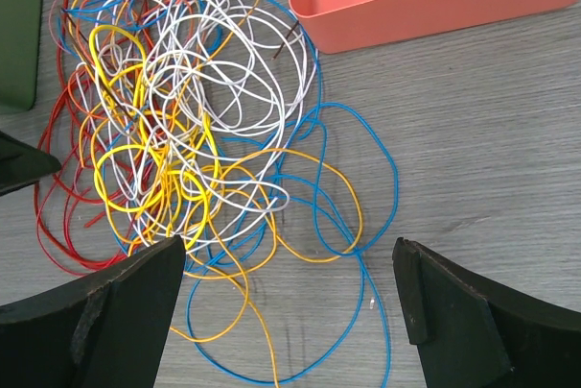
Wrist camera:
Q1. Does the orange tray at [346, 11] appear on the left or right relative to the tool tip?
A1. right

Q2. how much further does the gripper need to advance to be level with the orange tray
Report lengths in millimeters.
A2. roughly 154 mm

